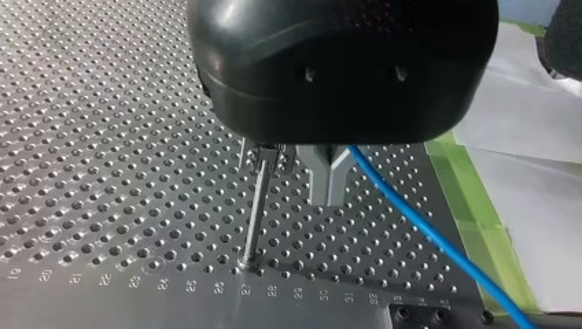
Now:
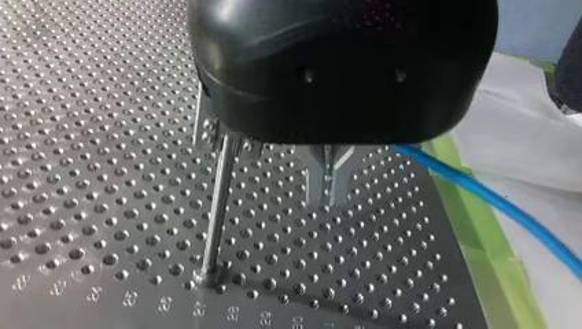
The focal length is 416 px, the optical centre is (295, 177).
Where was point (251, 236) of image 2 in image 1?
[279, 226]
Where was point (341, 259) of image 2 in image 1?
[354, 240]
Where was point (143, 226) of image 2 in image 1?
[190, 225]
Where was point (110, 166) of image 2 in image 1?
[154, 174]
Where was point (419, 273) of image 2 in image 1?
[420, 246]
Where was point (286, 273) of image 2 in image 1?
[310, 255]
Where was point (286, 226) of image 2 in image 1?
[306, 215]
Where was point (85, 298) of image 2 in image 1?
[156, 287]
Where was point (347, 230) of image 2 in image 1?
[358, 214]
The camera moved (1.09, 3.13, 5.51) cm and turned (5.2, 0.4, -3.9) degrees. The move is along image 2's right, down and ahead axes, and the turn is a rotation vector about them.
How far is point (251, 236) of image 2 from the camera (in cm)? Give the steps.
Match in image 1: (279, 226)
Lens distortion: small
With the camera's turn undone = (279, 226) rotated by (-5.2, -0.4, 3.9) degrees = (271, 263)
Shift in y = 263 - 236 = 27 px
Pixels from centre = 263 - 177 = 86 px
Depth = (focal length * move down - pixels from centre * move ahead) / shift = (416 * 3.13 - 86 * 5.51) / 27 = (1302.08 - 473.86) / 27 = 828.22 / 27 = 30.7 cm
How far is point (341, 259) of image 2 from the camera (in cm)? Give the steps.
Match in image 1: (354, 240)
Lens distortion: small
With the camera's turn undone = (354, 240) rotated by (-5.2, -0.4, 3.9) degrees = (346, 283)
Shift in y = 283 - 259 = 24 px
Pixels from centre = 283 - 177 = 106 px
Depth = (focal length * move down - pixels from centre * move ahead) / shift = (416 * 3.13 - 106 * 5.51) / 24 = (1302.08 - 584.06) / 24 = 718.02 / 24 = 29.9 cm
